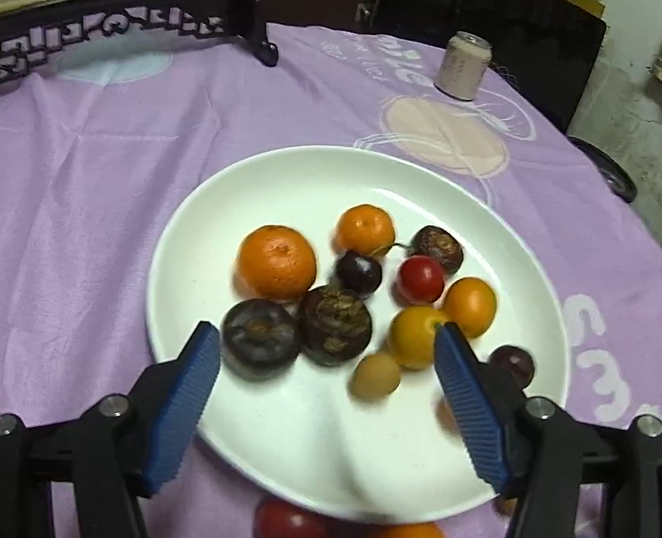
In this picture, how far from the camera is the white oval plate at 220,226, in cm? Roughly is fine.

24 centimetres

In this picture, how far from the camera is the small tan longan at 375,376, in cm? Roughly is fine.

20 centimetres

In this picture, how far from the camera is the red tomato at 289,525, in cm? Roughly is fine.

14 centimetres

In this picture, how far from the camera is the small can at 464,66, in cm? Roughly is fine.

48 centimetres

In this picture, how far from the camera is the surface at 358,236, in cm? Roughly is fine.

25 centimetres

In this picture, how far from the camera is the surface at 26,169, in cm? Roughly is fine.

25 centimetres

